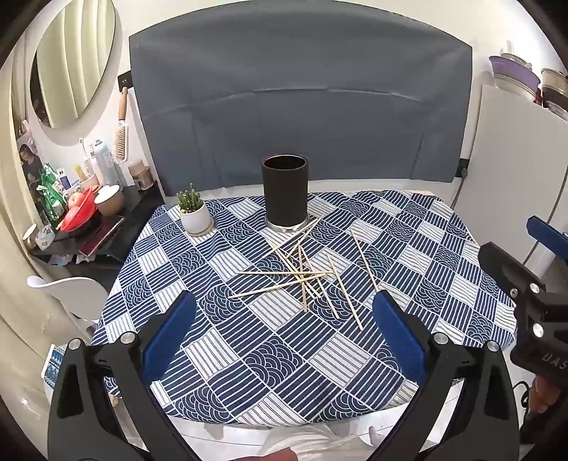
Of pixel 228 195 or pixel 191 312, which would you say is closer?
pixel 191 312

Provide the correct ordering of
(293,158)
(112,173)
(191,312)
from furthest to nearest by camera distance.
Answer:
(112,173) → (293,158) → (191,312)

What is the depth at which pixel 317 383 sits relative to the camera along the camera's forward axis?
267 mm

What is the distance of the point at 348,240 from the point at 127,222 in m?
0.605

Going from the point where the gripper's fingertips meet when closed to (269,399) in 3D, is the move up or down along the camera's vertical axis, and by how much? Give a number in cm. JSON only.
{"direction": "down", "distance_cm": 20.9}

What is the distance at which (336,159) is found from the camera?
26.41 inches

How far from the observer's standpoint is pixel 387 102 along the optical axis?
537 mm

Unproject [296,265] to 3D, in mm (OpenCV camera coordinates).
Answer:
(29, 72, 453)

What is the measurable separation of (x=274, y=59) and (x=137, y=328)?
2.376ft

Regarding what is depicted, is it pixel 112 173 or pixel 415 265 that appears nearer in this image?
pixel 415 265

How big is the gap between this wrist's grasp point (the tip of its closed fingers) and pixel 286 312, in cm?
26.3

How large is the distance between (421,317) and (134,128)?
36.84 inches

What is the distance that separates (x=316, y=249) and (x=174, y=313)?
0.420 metres

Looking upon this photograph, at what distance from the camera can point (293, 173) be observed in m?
0.449

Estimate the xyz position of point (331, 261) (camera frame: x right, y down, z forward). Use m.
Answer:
(0.102, 0.063, 0.453)

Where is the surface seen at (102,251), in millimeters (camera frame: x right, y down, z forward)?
(-473, 52, 426)

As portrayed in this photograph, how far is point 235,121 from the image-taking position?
1.885 feet

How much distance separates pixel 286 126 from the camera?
1.950 feet

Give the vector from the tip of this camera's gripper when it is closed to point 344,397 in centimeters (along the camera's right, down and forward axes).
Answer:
(8.9, 20.8, 11.2)

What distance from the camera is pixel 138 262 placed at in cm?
47.2

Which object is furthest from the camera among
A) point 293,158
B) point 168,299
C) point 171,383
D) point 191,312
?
point 293,158

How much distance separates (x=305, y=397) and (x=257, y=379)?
0.252ft

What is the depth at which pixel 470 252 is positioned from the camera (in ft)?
1.415

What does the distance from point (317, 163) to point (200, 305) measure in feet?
1.769

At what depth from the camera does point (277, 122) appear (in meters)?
0.586

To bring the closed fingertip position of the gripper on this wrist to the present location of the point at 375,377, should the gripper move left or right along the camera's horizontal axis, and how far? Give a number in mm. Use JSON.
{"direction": "right", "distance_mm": 142}

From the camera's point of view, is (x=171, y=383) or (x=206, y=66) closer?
(x=171, y=383)
